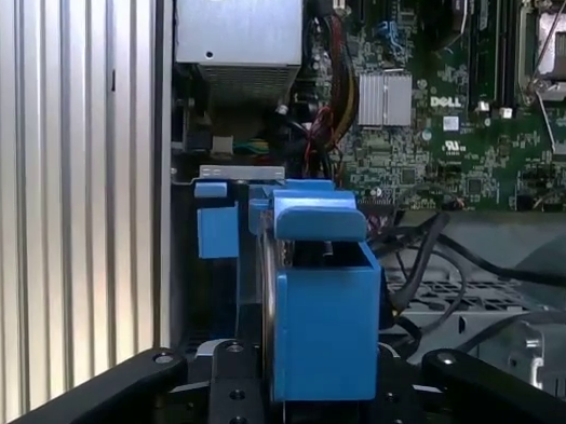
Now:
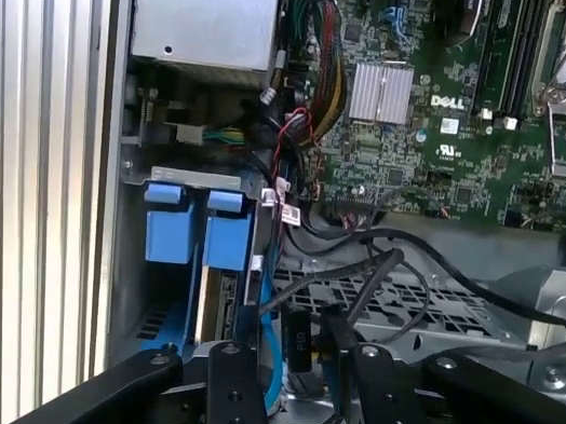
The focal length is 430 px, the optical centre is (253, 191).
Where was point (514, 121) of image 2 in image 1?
[509, 110]
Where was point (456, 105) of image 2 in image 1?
[453, 103]
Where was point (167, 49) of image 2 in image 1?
[209, 54]
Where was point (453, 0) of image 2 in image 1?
[439, 7]
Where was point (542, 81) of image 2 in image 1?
[527, 74]
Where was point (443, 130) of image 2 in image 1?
[445, 127]
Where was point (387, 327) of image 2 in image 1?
[430, 313]
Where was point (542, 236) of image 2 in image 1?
[553, 219]
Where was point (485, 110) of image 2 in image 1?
[482, 103]
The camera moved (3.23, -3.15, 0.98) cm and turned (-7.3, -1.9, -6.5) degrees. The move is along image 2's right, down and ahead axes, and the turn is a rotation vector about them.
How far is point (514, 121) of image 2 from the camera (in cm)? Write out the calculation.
Same point in image 1: (509, 110)
Lens distortion: small
Corrected for the turn = (509, 110) rotated by (7.3, 1.9, 6.5) degrees = (548, 82)
Disparity in y = 82 - 121 = -39 px
Pixels from centre = 82 - 191 = -109 px
Depth = (focal length · move down - pixels from centre · move ahead) / disparity = (430 · (-3.15) - (-109) · 0.98) / (-39) = (-1354.5 - (-106.82)) / (-39) = -1247.68 / (-39) = 32.0 cm
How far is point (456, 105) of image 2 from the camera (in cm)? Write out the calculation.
Same point in image 1: (453, 103)
Lens distortion: small
Corrected for the turn = (453, 103) rotated by (7.3, 1.9, 6.5) degrees = (490, 68)
Disparity in y = 68 - 105 = -37 px
Pixels from centre = 68 - 191 = -123 px
Depth = (focal length · move down - pixels from centre · move ahead) / disparity = (430 · (-3.15) - (-123) · 0.98) / (-37) = (-1354.5 - (-120.54)) / (-37) = -1233.96 / (-37) = 33.4 cm
